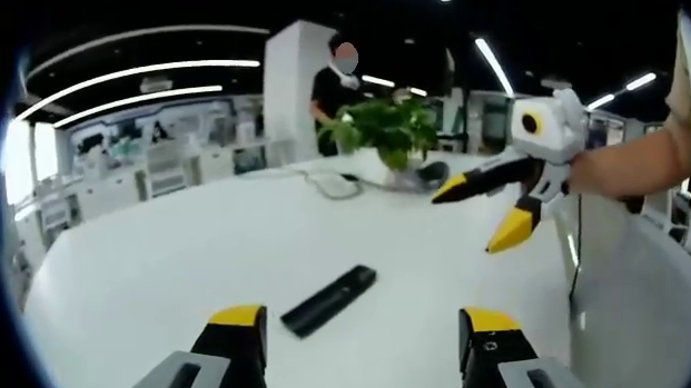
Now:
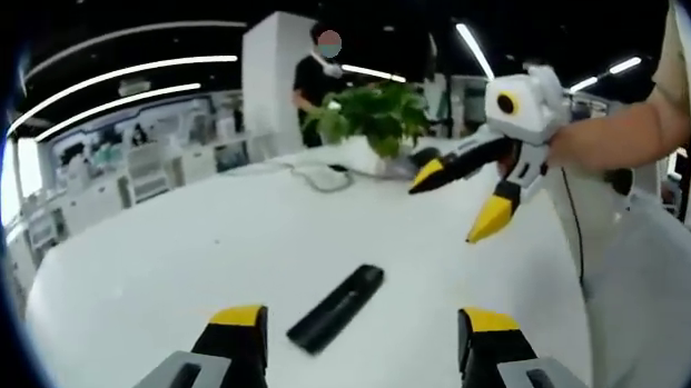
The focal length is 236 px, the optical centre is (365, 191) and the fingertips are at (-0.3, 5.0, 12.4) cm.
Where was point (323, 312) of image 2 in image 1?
[317, 303]
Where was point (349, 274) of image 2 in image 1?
[345, 272]
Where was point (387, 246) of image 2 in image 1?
[391, 254]
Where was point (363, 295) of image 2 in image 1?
[355, 291]
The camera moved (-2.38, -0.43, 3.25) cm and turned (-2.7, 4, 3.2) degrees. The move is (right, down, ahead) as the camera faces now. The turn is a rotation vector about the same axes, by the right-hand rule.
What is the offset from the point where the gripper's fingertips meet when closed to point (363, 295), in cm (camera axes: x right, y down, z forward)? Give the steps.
Match in image 1: (355, 291)
Lens distortion: small
Corrected for the turn = (355, 291) rotated by (2.7, -4, -3.2) degrees = (344, 279)
Parallax in x = 344 − 363 = -19 px
Pixels from centre = 344 − 365 = -21 px
Depth = (focal length × move right − pixels from centre × move ahead) ÷ parallax = (236 × (-2.38) − (-21) × 3.25) ÷ (-19) = (-561.68 − (-68.25)) ÷ (-19) = -493.43 ÷ (-19) = 26.0 cm
Right of the camera ≈ -0.3 cm
Down from the camera ≈ 12.2 cm
From the fingertips = (right, down, depth) − fingertips = (-0.3, 12.2, 26.0) − (-0.3, 5.0, 12.4) = (0.0, 7.2, 13.6) cm
If I closed now, would that point be between the fingertips? no
